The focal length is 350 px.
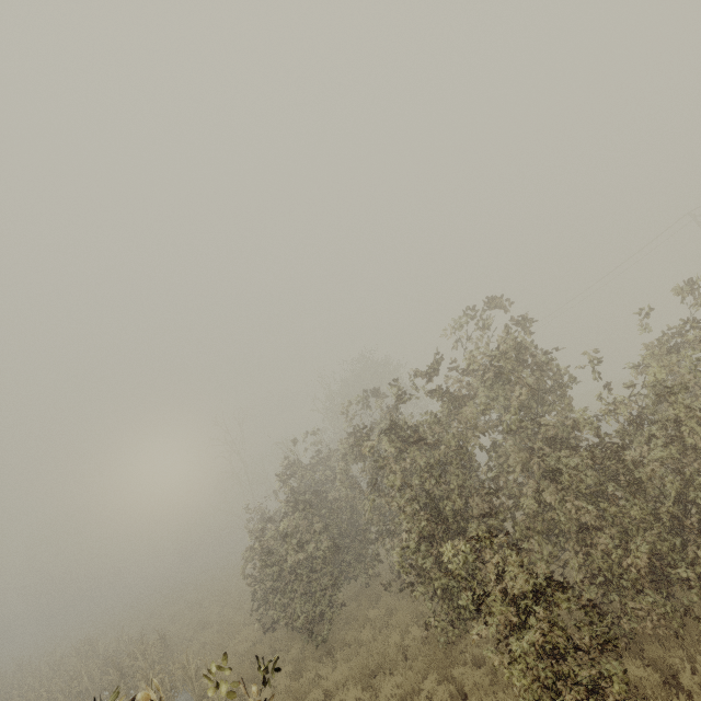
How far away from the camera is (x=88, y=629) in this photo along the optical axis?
3222cm

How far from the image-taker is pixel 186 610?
950 inches

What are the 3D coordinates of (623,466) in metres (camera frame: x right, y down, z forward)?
(5.22, 2.21, 6.70)

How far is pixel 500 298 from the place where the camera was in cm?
1034

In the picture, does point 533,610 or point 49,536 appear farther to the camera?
point 49,536

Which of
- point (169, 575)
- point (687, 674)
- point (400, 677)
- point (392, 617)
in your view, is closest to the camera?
point (687, 674)

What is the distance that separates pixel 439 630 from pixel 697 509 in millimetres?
5675

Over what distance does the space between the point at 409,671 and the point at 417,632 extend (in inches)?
41.1

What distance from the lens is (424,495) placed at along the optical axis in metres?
9.34

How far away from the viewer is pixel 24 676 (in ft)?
62.6

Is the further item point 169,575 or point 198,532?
point 198,532

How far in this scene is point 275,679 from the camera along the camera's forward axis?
34.3ft

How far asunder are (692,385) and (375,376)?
27730 millimetres

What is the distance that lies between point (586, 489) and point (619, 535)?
954 mm

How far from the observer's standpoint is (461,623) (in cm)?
779

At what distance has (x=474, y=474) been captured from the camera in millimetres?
9367

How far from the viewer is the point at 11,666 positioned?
30.2 metres

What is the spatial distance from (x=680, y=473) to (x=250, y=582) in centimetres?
1457

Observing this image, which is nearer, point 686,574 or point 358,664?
point 686,574

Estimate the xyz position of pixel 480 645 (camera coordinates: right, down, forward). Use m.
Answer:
(3.07, 6.98, 8.29)

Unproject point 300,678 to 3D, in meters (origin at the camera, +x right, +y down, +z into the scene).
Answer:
(-1.36, 8.97, 9.59)

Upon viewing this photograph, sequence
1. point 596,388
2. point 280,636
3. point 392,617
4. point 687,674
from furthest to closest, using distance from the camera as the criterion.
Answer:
point 596,388
point 280,636
point 392,617
point 687,674

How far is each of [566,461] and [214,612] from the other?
22.0 metres
